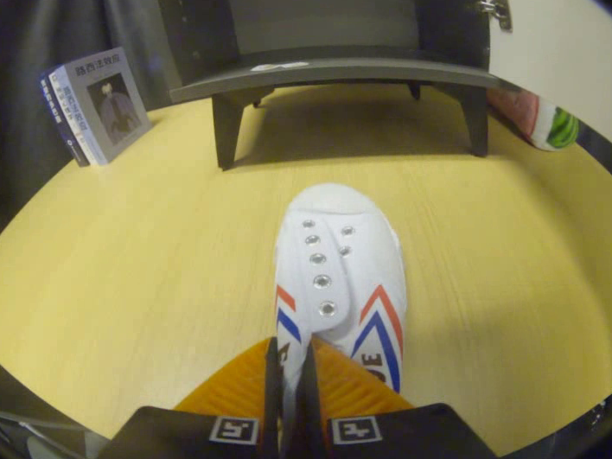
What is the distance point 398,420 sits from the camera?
0.064 metres

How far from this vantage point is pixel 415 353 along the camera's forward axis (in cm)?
15.5

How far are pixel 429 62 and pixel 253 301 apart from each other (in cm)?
33.7

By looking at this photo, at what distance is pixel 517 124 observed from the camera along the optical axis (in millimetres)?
353

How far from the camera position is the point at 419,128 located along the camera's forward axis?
14.21 inches

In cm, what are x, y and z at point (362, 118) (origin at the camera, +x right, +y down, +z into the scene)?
(8.5, -19.0, 38.9)

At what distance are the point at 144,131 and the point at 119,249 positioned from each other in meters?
0.379

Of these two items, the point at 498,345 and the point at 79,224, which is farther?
the point at 79,224

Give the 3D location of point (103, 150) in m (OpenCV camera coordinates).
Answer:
(-0.358, -0.162, 0.390)

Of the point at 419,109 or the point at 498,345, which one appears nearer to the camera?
the point at 498,345

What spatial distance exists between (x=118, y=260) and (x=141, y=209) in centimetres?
8.3

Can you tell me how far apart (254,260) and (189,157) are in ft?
0.774

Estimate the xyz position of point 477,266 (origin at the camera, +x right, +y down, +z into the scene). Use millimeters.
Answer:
(137, 33, 195)

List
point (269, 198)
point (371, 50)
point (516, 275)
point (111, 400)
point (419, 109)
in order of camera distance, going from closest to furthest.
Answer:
point (111, 400) → point (516, 275) → point (269, 198) → point (371, 50) → point (419, 109)

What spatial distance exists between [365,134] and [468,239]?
21.5cm

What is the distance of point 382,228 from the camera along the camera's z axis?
0.185 meters

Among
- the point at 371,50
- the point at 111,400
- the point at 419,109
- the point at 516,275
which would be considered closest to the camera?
the point at 111,400

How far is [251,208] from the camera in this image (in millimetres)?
268

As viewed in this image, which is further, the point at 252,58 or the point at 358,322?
the point at 252,58

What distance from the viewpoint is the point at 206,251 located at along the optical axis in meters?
0.235

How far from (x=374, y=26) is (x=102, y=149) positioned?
0.567 meters

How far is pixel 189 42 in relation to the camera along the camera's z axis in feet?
0.736

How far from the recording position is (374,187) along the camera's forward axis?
27.2 cm
